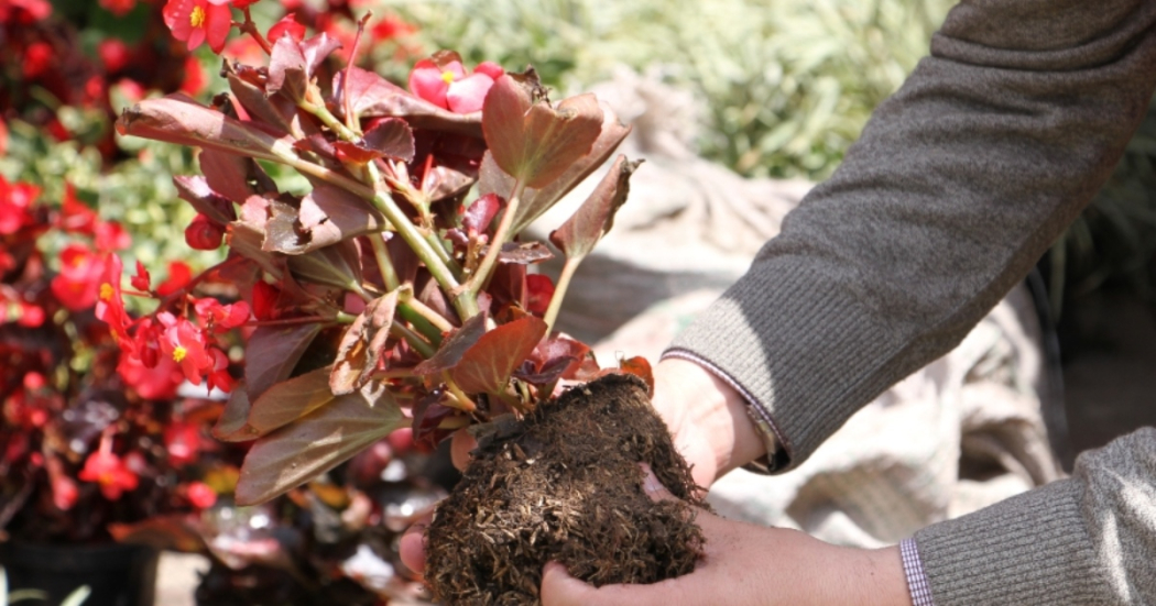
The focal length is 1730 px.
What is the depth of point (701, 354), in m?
0.909
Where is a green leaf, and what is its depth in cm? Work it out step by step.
Pixel: (317, 442)
Edge pixels: (236, 493), (393, 400)
Span in the image = sqrt((393 - 236)^2 + (493 - 400)^2) = 182 px
Real span ≈ 8.1 cm
Depth = focal length * real span / span in the image = 1730 * 8.1 / 182 = 77.0 cm
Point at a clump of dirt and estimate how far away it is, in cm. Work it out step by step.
Pixel: (567, 502)
Edge pixels: (425, 565), (677, 452)
Span in the image = sqrt((677 - 425)^2 + (565 - 452)^2) = 276 px
Real span ≈ 12.0 cm
Depth = focal length * real span / span in the image = 1730 * 12.0 / 276 = 75.2 cm
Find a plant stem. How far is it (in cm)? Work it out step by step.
Pixel: (396, 222)
Edge pixels: (276, 145), (478, 307)
Span in the image = sqrt((478 - 276)^2 + (307 - 145)^2) = 259 px
Real span ≈ 11.3 cm
Depth = focal length * real span / span in the image = 1730 * 11.3 / 259 = 75.5 cm
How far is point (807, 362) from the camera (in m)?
0.909
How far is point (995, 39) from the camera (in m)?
0.916
